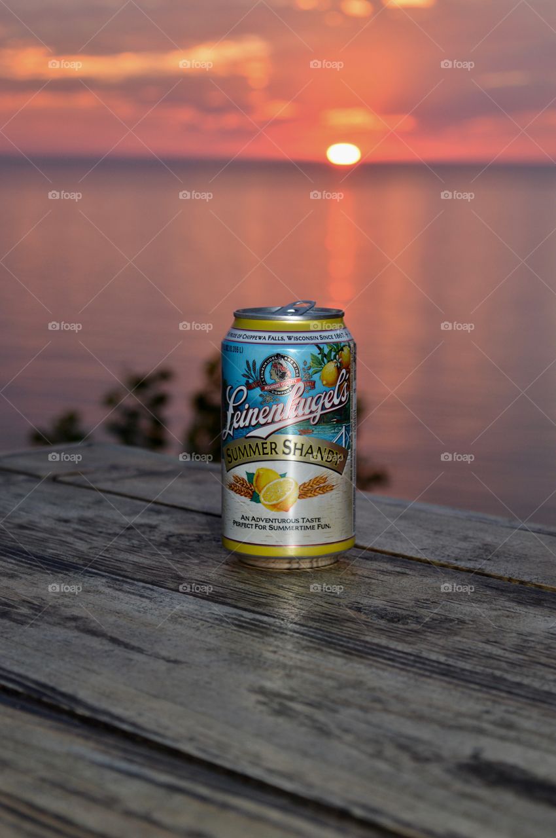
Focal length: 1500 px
A straight line from the can lid at <290, 311> to the beer can at <287, 436> would be 6.1 cm long.
The can lid appears at a camera distance of 72.9 cm.
In this photo, of the beer can at <287, 436> and point <56, 664>, the more distant one is the beer can at <287, 436>.
Measured from the camera, point <108, 720> is 54.5 cm away.
Looking through the camera, point <278, 505> is about 71.5 cm away.
From the lens, point <288, 459> is about 71.6 cm away.
The real-world distance between point <56, 664> and point <278, 505> is approximately 16.3 cm.
